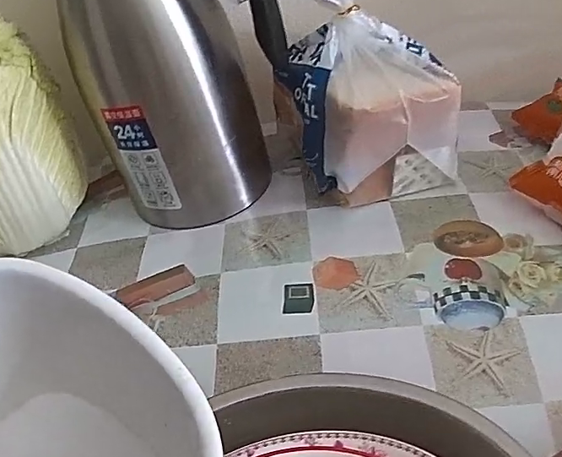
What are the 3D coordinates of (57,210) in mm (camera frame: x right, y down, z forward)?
(-181, -20, 402)

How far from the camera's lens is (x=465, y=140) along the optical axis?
458 millimetres

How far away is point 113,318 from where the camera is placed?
0.380ft

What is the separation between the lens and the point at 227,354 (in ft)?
1.04

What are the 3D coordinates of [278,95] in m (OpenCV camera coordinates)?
(0.001, -0.110, 0.417)

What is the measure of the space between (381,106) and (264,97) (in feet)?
0.57

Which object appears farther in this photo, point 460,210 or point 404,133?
point 460,210

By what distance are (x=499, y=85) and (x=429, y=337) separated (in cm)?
32.2

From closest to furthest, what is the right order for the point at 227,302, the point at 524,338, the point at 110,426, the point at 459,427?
the point at 110,426 < the point at 459,427 < the point at 524,338 < the point at 227,302

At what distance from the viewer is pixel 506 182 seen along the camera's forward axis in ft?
1.33

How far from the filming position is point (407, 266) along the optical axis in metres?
0.35

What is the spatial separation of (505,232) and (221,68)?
23.4 centimetres

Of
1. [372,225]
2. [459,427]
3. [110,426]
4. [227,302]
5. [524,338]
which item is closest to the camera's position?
[110,426]

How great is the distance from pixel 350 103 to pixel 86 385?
0.26m

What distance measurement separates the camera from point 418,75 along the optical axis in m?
0.35

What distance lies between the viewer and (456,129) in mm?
374

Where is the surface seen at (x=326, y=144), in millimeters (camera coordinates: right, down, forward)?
(33, -59, 360)

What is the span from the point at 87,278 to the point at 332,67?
246 millimetres

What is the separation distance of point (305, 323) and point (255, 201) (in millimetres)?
140

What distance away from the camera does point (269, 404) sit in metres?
0.22

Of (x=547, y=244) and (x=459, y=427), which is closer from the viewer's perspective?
(x=459, y=427)

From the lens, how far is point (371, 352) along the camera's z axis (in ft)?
1.00

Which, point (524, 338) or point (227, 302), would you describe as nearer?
point (524, 338)
